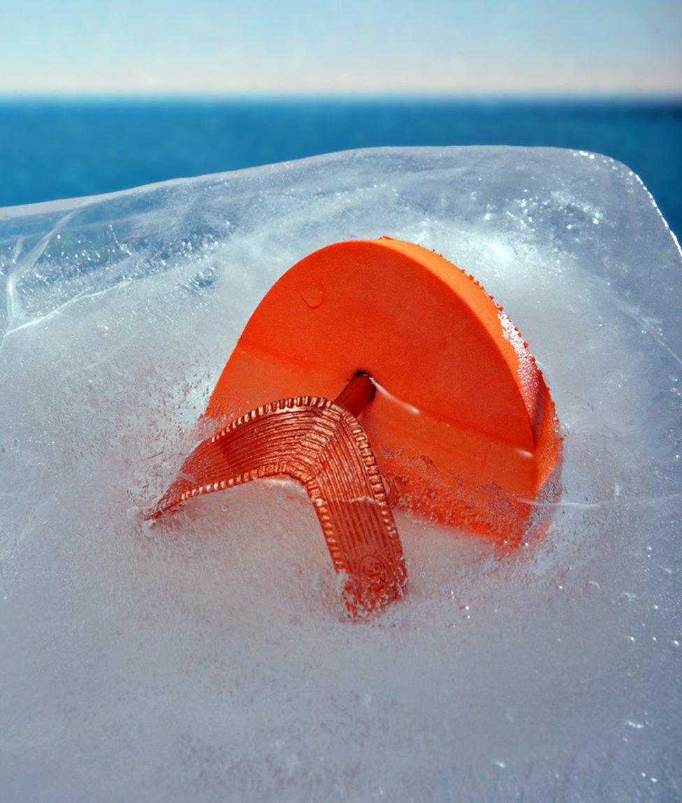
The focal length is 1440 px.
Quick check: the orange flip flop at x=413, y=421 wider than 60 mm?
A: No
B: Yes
B
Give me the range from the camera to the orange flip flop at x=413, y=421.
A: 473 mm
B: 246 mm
A
